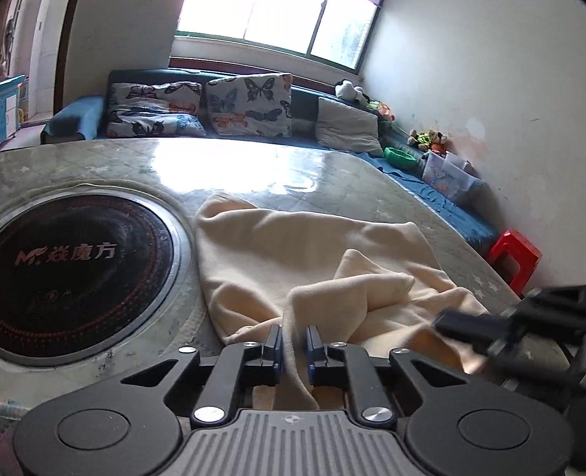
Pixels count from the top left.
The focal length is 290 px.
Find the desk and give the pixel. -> (x=253, y=164)
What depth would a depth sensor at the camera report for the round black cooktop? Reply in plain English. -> That's 19.2 centimeters.
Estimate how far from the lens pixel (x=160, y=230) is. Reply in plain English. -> I'd say 27.1 centimeters.
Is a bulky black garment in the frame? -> No
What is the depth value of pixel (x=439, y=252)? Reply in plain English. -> Maybe 39.9 centimeters.
